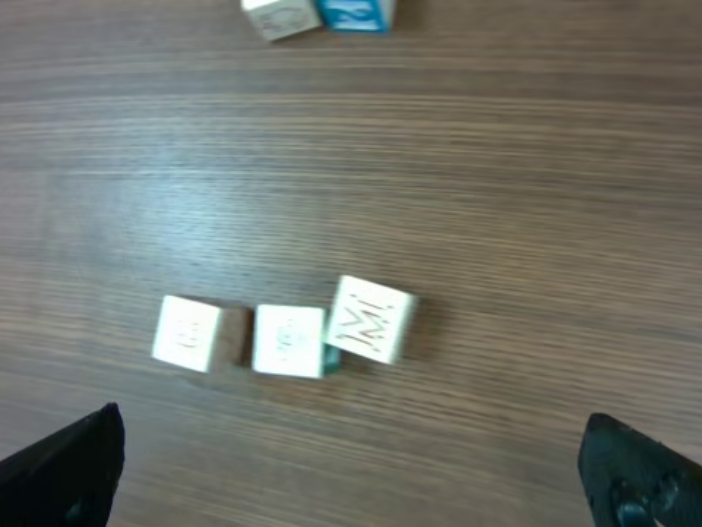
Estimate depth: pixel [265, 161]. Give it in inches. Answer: Roughly 9.7 in from the viewpoint.
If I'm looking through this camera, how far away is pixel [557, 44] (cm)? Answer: I'd say 21.7 cm.
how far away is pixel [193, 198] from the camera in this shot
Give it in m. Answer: I'd estimate 0.255 m.
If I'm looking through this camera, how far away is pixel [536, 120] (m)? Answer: It's about 0.217 m away.
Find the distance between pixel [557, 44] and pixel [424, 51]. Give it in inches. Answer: About 2.4 in, straight-line.
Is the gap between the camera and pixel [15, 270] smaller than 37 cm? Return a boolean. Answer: True
